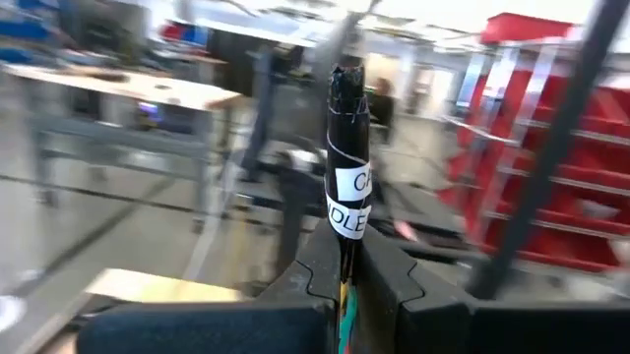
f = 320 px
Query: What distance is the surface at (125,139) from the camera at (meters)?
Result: 2.24 meters
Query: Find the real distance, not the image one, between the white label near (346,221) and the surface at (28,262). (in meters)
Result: 2.52 meters
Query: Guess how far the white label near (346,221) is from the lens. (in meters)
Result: 0.09 meters
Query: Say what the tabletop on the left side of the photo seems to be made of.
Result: Light-coloured wood
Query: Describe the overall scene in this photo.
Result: A gripper is in the foreground, with an upright black-wrapped bundle bearing white labels with black lettering. Behind it is a blurry workshop-like space with a wood-topped table on the left and red bins or shelving on the right. Most of the background is smeared by motion blur.
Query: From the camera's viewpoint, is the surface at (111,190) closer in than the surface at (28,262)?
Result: no
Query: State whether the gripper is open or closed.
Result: The gripper looks closed, with its fingers brought together around the black-wrapped bundle.
